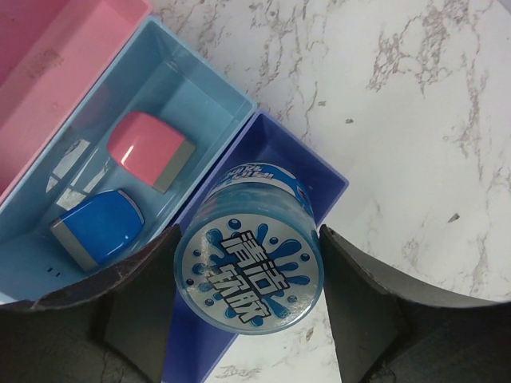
Operator: Now find how far the light blue bin near (156, 77) is from the pink eraser near (144, 145). I need it in cm.
Robot: 5.5 centimetres.
Operator: To pick up the pink eraser, how wide is it across? I need it in cm.
Robot: 5.1 centimetres.
Operator: Along the viewing direction, how far away is the light blue bin? I need it in cm.
Robot: 22.9 centimetres.
Operator: Let me know the depth of the pink eraser. I need it in cm.
Robot: 21.3 centimetres.
